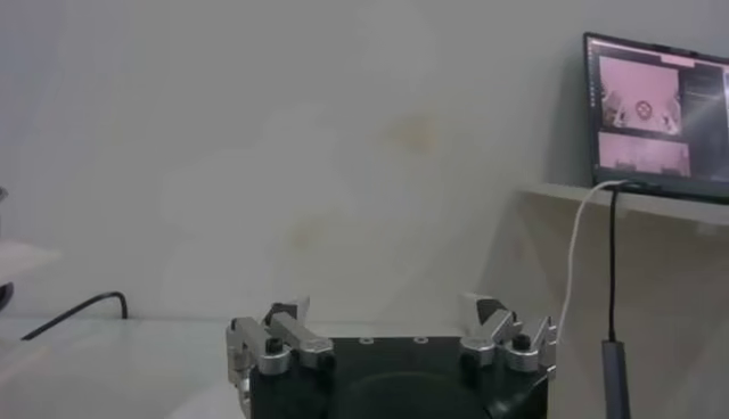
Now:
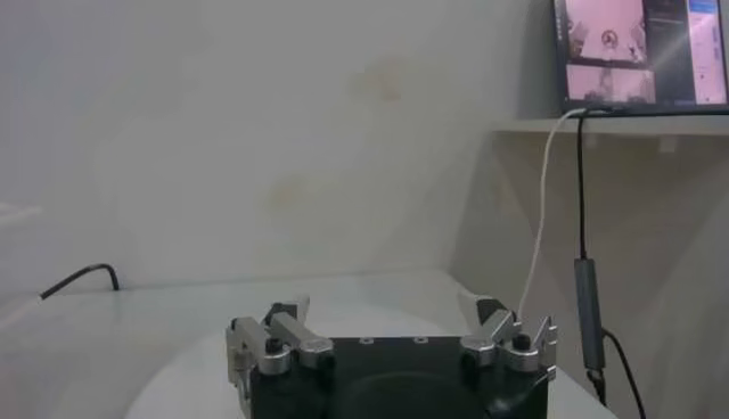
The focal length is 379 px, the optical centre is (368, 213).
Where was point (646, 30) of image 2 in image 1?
[681, 103]
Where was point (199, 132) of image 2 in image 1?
[227, 170]
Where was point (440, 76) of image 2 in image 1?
[469, 133]
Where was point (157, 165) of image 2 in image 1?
[182, 199]
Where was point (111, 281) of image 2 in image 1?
[120, 309]
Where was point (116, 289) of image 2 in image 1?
[125, 318]
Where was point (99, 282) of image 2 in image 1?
[109, 310]
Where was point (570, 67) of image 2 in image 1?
[602, 135]
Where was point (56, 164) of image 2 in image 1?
[86, 190]
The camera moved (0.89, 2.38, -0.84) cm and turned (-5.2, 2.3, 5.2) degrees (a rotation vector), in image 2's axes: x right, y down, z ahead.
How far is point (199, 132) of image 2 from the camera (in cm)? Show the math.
Same point in image 1: (227, 170)
Lens distortion: small
With the camera's turn undone = (227, 170) rotated by (5.2, -2.3, -5.2) degrees = (202, 148)
Disparity in y = 148 - 132 = 16 px
Pixels from centre = 148 - 213 = -65 px
Depth = (focal length * move down - pixels from centre * move ahead) / disparity = (379 * 2.38 - (-65) * (-0.84)) / 16 = (902.02 - 54.6) / 16 = 847.42 / 16 = 53.0 cm
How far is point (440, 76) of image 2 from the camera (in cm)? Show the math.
Same point in image 1: (469, 133)
Lens distortion: small
With the camera's turn undone = (469, 133) rotated by (5.2, -2.3, -5.2) degrees = (446, 89)
Disparity in y = 89 - 76 = 13 px
Pixels from centre = 89 - 213 = -124 px
Depth = (focal length * move down - pixels from centre * move ahead) / disparity = (379 * 2.38 - (-124) * (-0.84)) / 13 = (902.02 - 104.16) / 13 = 797.86 / 13 = 61.4 cm
